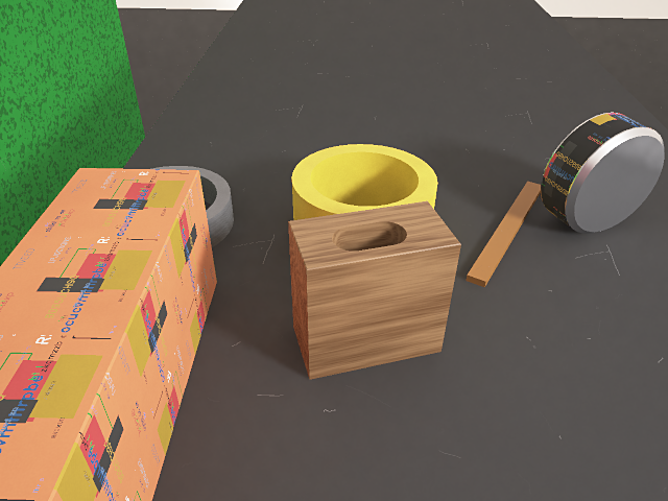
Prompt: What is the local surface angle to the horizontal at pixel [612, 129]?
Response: ~17 deg

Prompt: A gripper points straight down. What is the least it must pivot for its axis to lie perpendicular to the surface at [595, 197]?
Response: ~90 deg

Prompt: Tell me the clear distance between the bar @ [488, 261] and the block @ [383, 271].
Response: ~2 in

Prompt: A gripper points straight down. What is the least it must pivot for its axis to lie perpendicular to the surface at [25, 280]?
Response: ~0 deg

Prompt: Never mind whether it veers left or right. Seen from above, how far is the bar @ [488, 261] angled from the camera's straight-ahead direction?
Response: ~31 deg

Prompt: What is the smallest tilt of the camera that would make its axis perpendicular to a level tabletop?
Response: ~53 deg

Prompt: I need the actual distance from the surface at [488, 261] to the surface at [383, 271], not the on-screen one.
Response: ~5 in

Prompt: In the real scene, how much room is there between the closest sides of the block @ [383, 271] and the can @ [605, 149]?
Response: ~5 in

